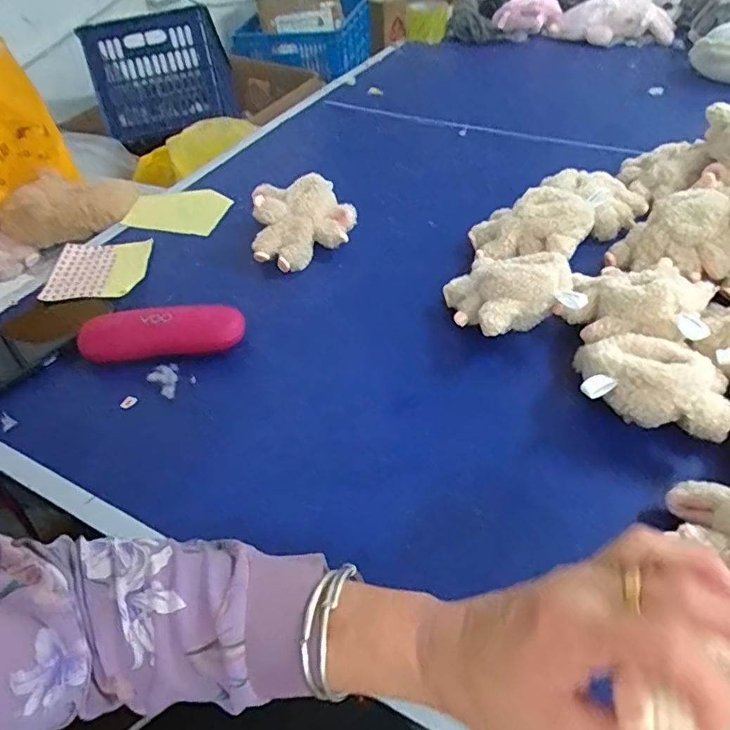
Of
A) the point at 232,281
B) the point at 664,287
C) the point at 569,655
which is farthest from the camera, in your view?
the point at 232,281

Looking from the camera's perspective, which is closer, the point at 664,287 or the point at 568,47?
the point at 664,287

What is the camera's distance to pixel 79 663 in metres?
0.285

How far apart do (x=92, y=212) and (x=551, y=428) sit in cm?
59.3

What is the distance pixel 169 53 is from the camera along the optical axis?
140.8 cm

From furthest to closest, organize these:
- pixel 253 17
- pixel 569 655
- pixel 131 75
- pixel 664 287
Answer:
pixel 253 17 > pixel 131 75 > pixel 664 287 > pixel 569 655

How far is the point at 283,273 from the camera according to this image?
61.3 centimetres

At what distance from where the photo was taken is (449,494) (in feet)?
1.352

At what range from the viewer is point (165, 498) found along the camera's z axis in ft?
1.374

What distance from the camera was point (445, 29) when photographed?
3.853 ft

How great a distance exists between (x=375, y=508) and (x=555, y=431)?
15.7cm

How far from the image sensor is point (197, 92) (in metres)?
1.630

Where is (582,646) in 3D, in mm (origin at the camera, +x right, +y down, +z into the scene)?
(88, 114, 224)

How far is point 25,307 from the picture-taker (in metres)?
0.582

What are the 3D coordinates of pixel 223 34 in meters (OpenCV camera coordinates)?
(-0.553, -1.291, 2.156)

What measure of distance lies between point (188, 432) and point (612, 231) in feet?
1.604

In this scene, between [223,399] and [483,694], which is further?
[223,399]

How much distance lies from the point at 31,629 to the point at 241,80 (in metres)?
1.918

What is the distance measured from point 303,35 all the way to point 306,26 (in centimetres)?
4.1

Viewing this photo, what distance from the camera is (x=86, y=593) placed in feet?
0.999

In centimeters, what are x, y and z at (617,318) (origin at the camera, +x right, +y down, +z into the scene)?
(21.4, -4.0, 46.9)

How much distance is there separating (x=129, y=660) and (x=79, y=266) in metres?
0.457

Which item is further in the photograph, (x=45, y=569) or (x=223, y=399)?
(x=223, y=399)
